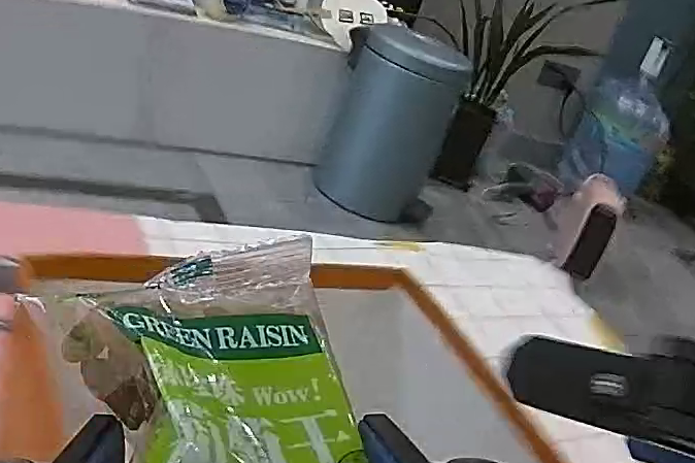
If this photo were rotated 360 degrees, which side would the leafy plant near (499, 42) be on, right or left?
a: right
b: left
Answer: a
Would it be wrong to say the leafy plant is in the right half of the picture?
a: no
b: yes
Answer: a
